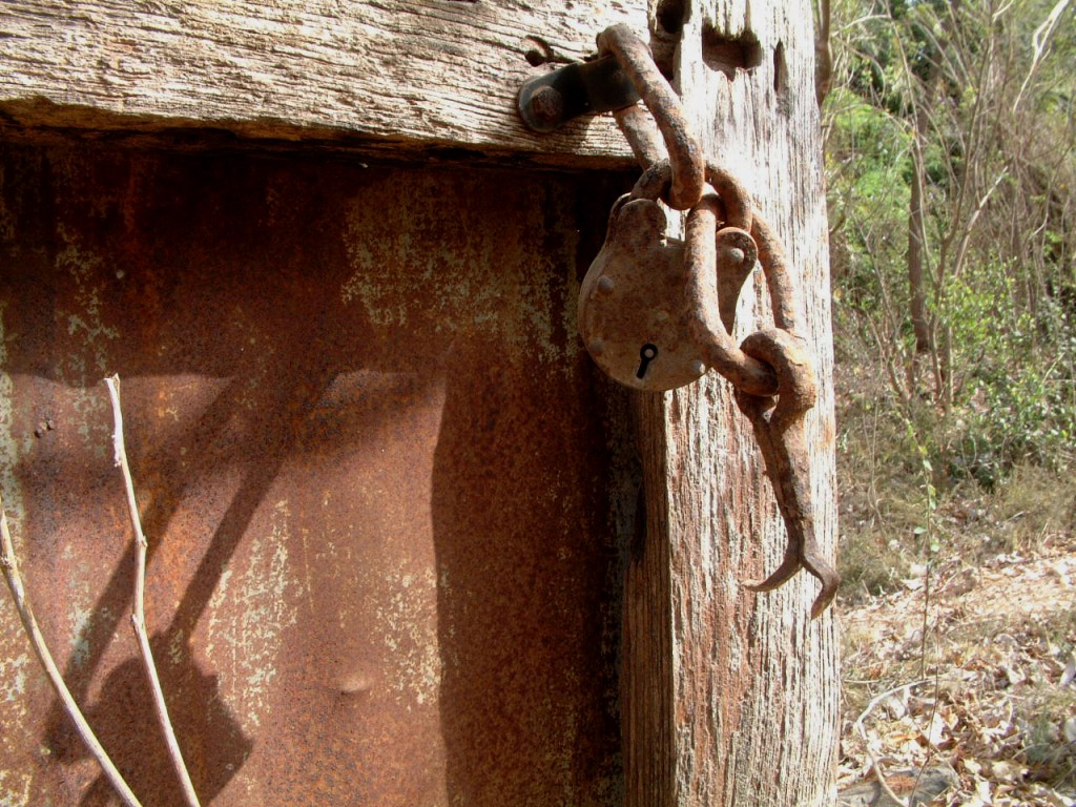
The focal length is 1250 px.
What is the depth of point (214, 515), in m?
0.493
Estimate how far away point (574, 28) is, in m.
0.505
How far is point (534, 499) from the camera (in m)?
0.563
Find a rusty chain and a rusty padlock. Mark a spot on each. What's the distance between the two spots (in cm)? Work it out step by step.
Rusty chain: at (709, 317), depth ≈ 40.3 cm
Rusty padlock: at (639, 302), depth ≈ 46.4 cm
Difference across the image ≈ 2.0 cm
Depth difference = 46.4 - 40.3 = 6.1 cm
Total distance = √(difference across the image² + depth difference²) = √(2.0² + 6.1²) = 6.4 cm
